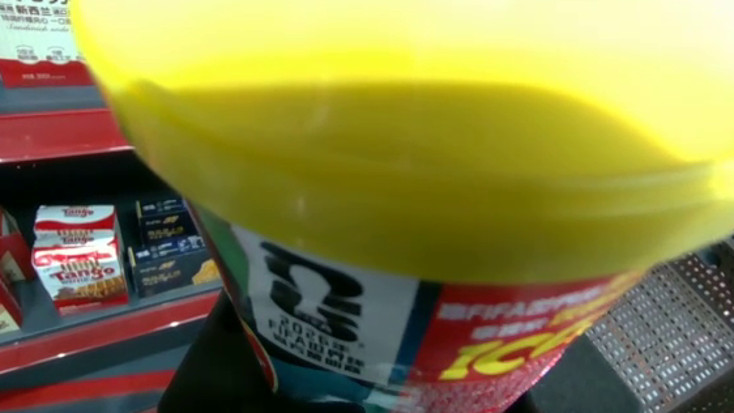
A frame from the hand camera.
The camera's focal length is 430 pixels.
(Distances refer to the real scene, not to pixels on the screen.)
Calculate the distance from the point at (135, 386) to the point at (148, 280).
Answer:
45.4 centimetres.
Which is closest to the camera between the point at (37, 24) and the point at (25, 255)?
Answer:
The point at (37, 24).
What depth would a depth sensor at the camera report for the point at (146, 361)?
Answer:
97.7 centimetres.
